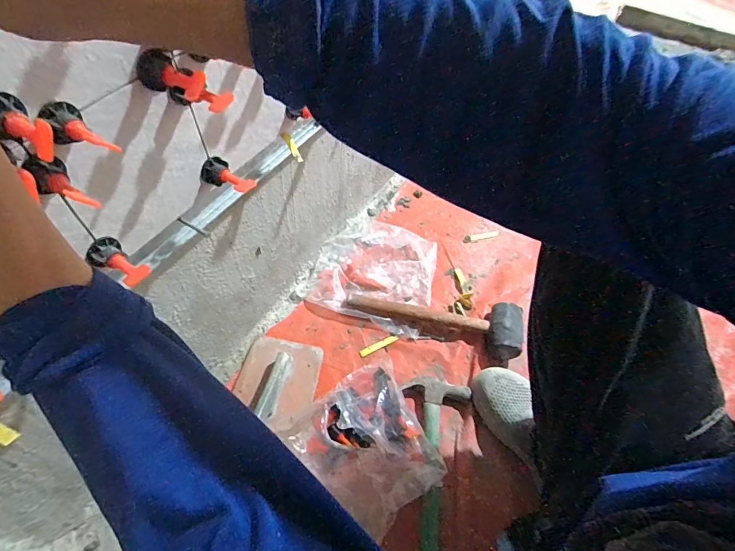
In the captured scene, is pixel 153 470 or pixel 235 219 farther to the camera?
pixel 235 219

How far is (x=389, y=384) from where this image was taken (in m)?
0.712

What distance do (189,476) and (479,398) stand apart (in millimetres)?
581

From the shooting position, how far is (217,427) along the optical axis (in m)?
0.240

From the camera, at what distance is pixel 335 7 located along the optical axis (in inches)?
7.48

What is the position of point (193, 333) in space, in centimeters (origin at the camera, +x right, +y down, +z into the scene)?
(-26.5, 8.9, 62.1)

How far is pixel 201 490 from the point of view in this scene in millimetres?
225

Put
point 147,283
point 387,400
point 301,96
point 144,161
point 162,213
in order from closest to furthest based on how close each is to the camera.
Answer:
point 301,96
point 144,161
point 162,213
point 147,283
point 387,400

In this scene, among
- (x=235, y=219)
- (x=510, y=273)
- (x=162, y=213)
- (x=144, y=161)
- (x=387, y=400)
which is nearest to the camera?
(x=144, y=161)

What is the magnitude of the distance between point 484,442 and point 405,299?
0.299 meters

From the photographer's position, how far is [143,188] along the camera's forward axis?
0.408 meters

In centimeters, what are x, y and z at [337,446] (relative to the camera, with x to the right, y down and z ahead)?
(-4.6, 25.6, 61.5)

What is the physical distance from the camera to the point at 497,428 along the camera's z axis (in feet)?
2.273

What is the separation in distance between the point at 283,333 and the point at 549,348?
483mm

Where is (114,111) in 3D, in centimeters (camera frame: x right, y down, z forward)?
(-21.7, -14.0, 35.1)

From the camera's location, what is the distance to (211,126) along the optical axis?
44.7 cm

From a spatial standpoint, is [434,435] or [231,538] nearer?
[231,538]

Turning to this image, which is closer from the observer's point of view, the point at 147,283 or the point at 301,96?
the point at 301,96

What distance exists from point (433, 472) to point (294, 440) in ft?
0.719

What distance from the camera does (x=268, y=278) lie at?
2.460ft

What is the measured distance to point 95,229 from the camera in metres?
0.381

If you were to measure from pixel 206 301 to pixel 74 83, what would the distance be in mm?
359

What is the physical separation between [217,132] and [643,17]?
1.508 m
